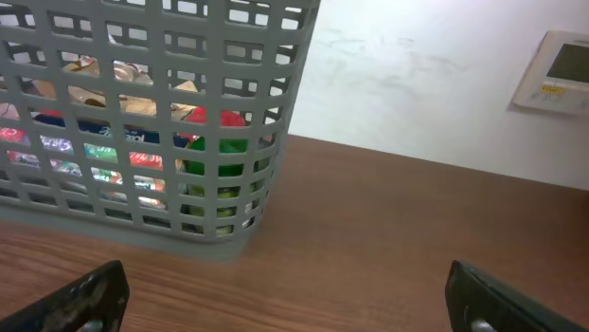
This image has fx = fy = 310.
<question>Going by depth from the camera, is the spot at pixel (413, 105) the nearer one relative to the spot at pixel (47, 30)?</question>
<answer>no</answer>
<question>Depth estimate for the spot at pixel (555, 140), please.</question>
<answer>57.2 centimetres</answer>
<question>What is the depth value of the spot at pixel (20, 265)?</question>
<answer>27.4 centimetres</answer>
